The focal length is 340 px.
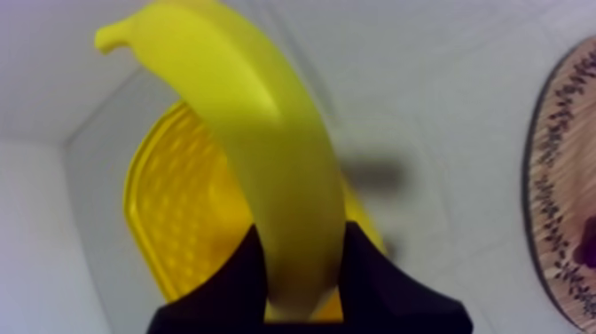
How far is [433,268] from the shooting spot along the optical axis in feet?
0.981

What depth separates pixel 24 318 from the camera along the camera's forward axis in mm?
350

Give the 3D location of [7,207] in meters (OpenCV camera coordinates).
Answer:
(-0.461, 0.060, 0.397)

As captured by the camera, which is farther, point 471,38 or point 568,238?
point 471,38

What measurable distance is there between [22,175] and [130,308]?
29.6 centimetres

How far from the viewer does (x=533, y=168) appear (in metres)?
0.256

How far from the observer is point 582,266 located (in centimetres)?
23.4

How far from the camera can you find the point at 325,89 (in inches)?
13.93

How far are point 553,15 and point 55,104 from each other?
696mm

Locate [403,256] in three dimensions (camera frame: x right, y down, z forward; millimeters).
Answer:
(102, 83, 311)

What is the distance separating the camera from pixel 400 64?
0.324 metres

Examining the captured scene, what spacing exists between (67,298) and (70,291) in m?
0.015

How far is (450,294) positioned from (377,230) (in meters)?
0.098

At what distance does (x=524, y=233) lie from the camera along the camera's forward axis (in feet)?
0.879

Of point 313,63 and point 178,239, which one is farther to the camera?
point 313,63

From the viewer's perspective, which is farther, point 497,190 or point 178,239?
point 178,239

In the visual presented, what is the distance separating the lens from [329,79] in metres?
0.353
